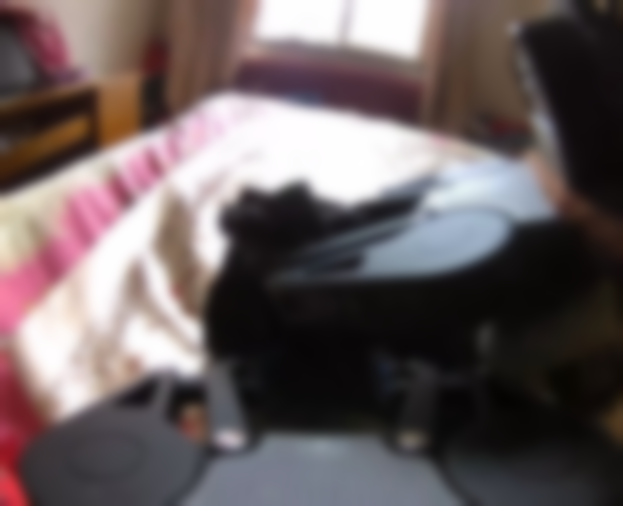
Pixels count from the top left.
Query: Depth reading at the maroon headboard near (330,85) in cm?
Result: 199.2
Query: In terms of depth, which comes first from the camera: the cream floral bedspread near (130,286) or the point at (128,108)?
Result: cream floral bedspread near (130,286)
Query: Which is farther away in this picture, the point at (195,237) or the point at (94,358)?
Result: point at (195,237)
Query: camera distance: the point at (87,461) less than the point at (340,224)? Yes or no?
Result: Yes
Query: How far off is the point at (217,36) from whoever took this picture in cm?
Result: 173.1
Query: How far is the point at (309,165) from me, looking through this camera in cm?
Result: 50.4
